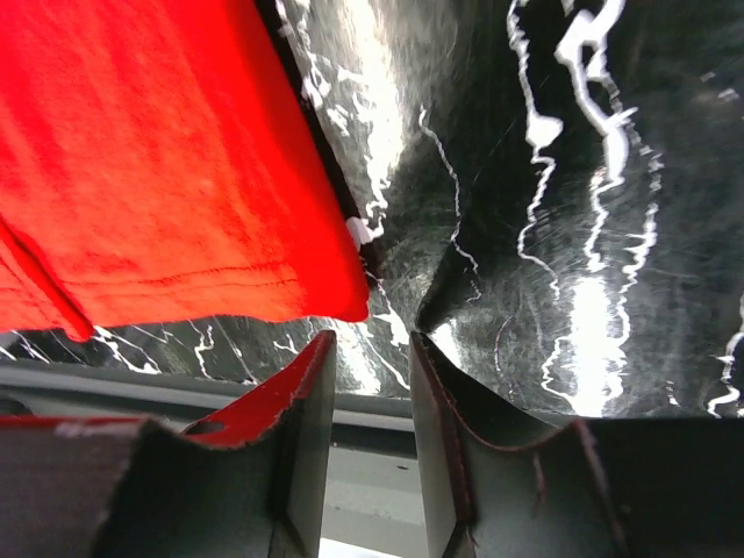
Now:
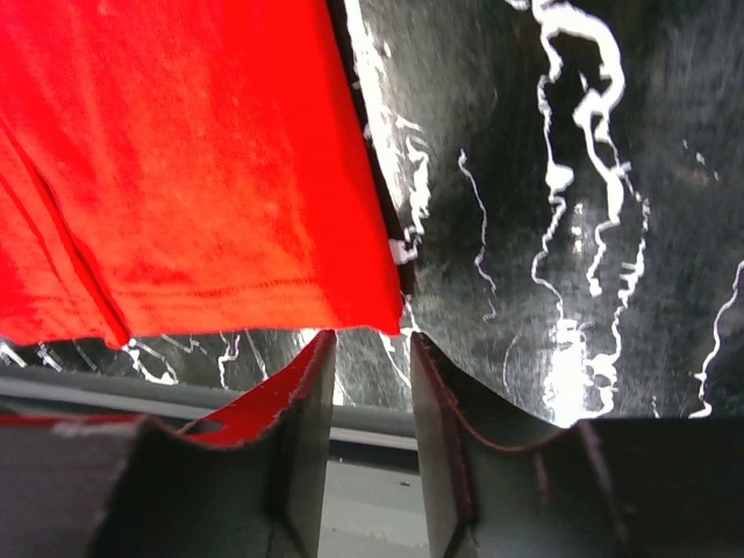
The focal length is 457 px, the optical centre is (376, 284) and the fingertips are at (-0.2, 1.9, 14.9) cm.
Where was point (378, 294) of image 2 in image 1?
[339, 280]
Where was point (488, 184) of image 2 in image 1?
[457, 145]
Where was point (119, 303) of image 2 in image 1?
[74, 294]
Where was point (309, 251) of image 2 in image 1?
[256, 233]
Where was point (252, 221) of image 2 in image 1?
[189, 200]
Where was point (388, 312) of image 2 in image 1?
[354, 298]
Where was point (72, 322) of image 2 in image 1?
[33, 314]
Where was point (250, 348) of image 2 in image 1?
[223, 337]
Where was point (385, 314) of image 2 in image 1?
[350, 301]
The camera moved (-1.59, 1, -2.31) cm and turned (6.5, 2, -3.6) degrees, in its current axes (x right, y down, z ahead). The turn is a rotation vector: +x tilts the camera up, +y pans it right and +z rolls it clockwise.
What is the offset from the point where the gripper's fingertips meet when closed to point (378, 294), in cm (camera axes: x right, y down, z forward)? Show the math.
In image 1: (339, 280)
Lens distortion: small
With the camera's turn undone = (339, 280) rotated by (-6.5, -2, 3.6) degrees = (321, 329)
Parallax in x = 321 - 378 = -57 px
Pixels from centre = 321 - 376 = -55 px
Depth = (focal length * move right - pixels from centre * move ahead) / parallax = (457 * (-1.59) - (-55) * (-2.31)) / (-57) = (-726.63 - 127.05) / (-57) = -853.68 / (-57) = 15.0 cm
Right of the camera = (x - centre x) * depth / focal length = (378 - 376) * 15.0 / 457 = 0.1 cm
Down from the camera = (y - centre y) * depth / focal length = (294 - 284) * 15.0 / 457 = 0.3 cm
Offset = (right, down, depth) - fingertips = (0.1, 0.3, 15.0) - (-0.2, 1.9, 14.9) = (0.3, -1.6, 0.1) cm
Between the fingers? maybe
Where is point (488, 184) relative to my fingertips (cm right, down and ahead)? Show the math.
In image 1: (457, 145)
Lens distortion: small
With the camera's turn undone = (457, 145) rotated by (-6.5, -2, 3.6) degrees = (445, 205)
Parallax in x = 445 - 488 = -43 px
Pixels from centre = 445 - 376 = 69 px
Depth = (focal length * move right - pixels from centre * move ahead) / parallax = (457 * (-1.59) - 69 * (-2.31)) / (-43) = (-726.63 - (-159.39)) / (-43) = -567.24 / (-43) = 13.2 cm
Right of the camera = (x - centre x) * depth / focal length = (488 - 376) * 13.2 / 457 = 3.2 cm
Down from the camera = (y - centre y) * depth / focal length = (184 - 284) * 13.2 / 457 = -2.9 cm
Offset = (right, down, depth) - fingertips = (3.2, -2.9, 13.2) - (-0.2, 1.9, 14.9) = (3.4, -4.8, -1.7) cm
Between the fingers? no
